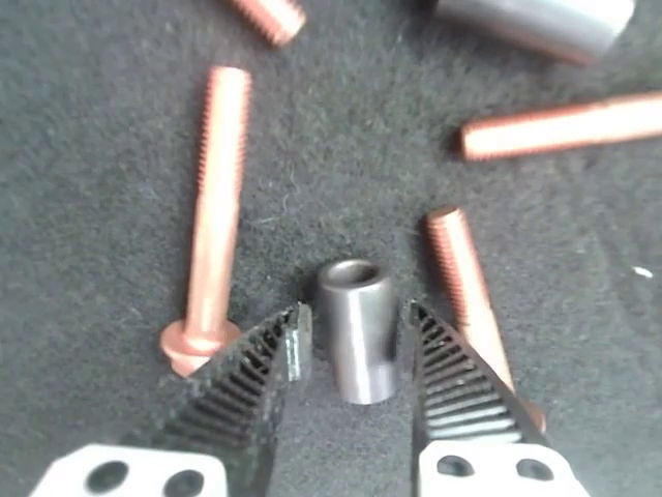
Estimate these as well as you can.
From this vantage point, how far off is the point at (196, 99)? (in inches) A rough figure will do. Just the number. 5
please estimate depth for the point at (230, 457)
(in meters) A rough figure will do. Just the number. 0.08
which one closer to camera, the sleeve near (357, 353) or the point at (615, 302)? sleeve near (357, 353)
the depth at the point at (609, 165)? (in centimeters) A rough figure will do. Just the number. 13
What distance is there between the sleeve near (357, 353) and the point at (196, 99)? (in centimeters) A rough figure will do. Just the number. 8
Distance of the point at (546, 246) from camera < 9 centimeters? no
